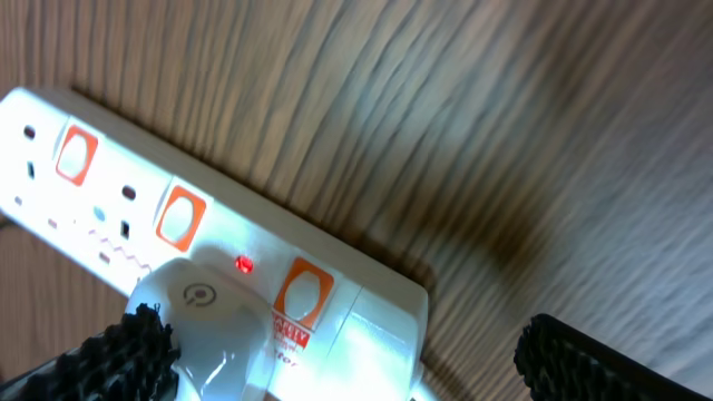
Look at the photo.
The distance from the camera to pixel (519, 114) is 105 mm.
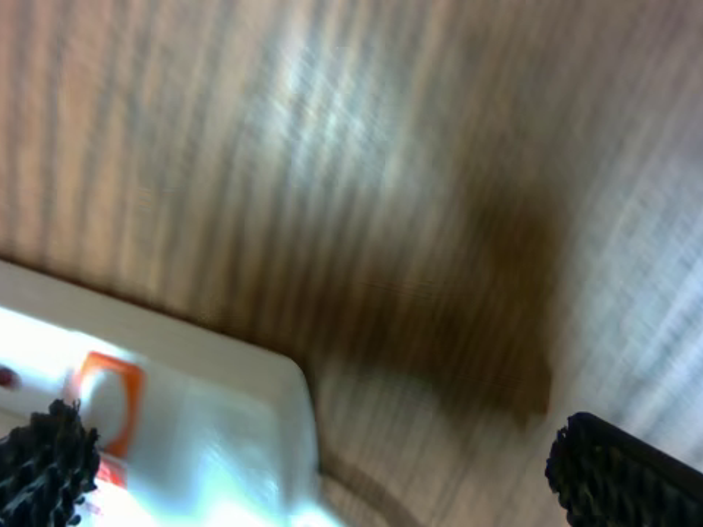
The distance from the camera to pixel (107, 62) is 101 mm.
